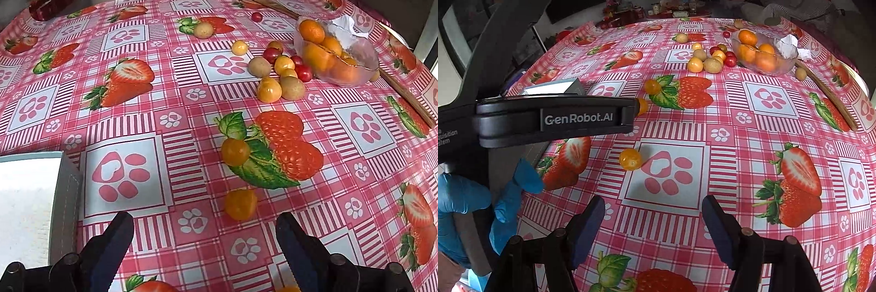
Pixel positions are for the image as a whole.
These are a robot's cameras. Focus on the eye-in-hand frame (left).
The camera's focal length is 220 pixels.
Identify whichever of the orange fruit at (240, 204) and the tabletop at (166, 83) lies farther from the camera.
tabletop
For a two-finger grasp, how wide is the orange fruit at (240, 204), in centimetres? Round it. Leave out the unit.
2
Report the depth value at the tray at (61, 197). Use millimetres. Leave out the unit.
119
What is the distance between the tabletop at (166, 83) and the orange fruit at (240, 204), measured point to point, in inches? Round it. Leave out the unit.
6
